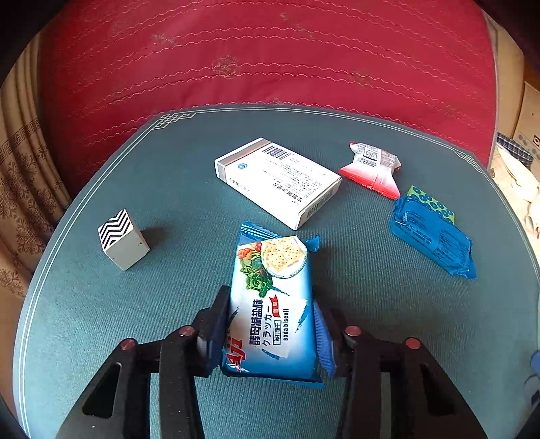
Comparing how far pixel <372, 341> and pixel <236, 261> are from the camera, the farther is pixel <236, 261>.
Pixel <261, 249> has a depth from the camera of 4.9 inches.
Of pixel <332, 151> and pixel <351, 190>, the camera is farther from pixel <332, 151>.
